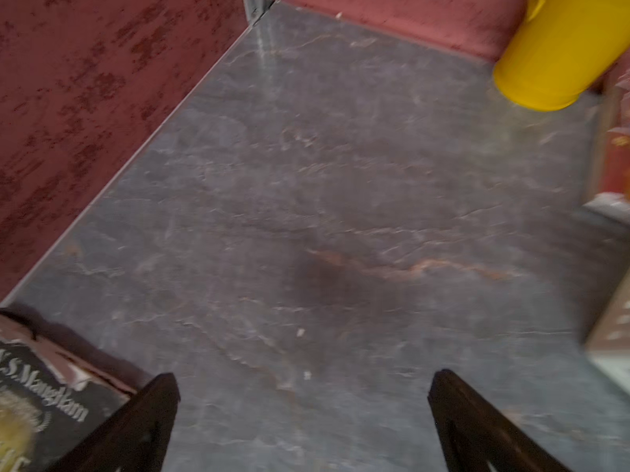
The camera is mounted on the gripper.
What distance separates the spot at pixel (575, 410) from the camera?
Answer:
About 0.195 metres.
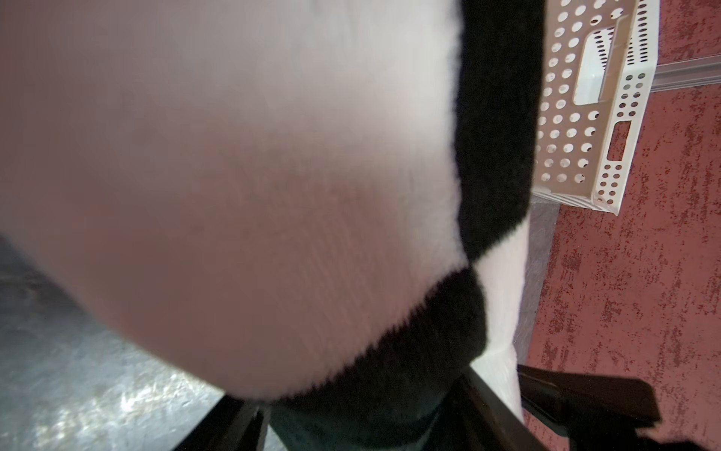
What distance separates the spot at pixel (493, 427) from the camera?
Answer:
About 0.062 metres.
